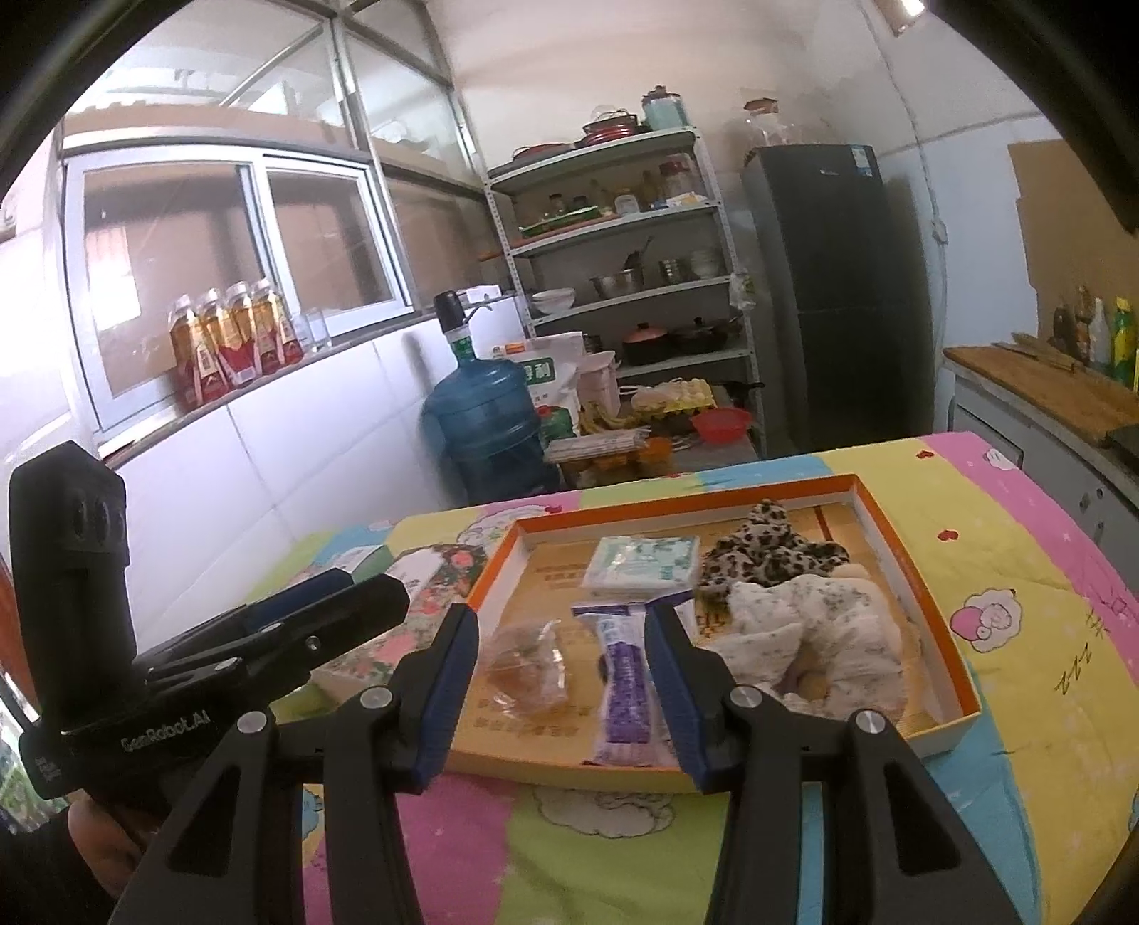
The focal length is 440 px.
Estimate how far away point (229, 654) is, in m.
0.090
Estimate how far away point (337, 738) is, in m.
0.062
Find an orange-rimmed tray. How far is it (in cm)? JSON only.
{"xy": [677, 502], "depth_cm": 34.9}
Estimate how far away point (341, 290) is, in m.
0.966
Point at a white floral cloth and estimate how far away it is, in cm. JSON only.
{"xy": [819, 627], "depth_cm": 16.6}
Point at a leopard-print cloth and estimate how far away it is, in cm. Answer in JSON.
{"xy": [769, 559], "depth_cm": 24.4}
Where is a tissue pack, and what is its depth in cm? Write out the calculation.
Location: (641, 563)
Edge pixels: (586, 569), (697, 569)
Span in the image = 697 - 586 = 111 px
Physical span ≈ 7.8 cm
Depth = focal length · physical span / span in the image = 440 · 7.8 / 111 = 30.9 cm
